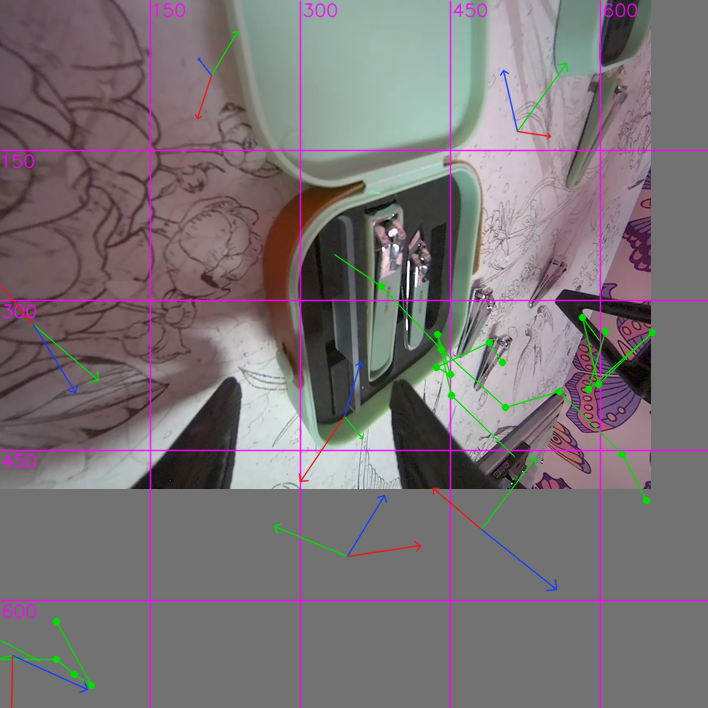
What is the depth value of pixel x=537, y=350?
approx. 14.1 in
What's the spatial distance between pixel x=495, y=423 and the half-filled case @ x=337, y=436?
approx. 12.3 in
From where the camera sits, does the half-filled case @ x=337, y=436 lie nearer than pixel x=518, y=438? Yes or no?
yes
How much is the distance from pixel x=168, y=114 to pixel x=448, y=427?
approx. 11.8 in
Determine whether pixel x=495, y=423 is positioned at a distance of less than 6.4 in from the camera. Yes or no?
no
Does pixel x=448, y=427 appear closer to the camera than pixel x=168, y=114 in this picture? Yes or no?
no
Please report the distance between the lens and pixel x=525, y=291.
approx. 10.6 in
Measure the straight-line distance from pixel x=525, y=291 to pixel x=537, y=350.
approx. 5.6 in
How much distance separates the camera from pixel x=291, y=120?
approx. 3.2 in
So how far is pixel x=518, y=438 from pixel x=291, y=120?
approx. 21.7 in
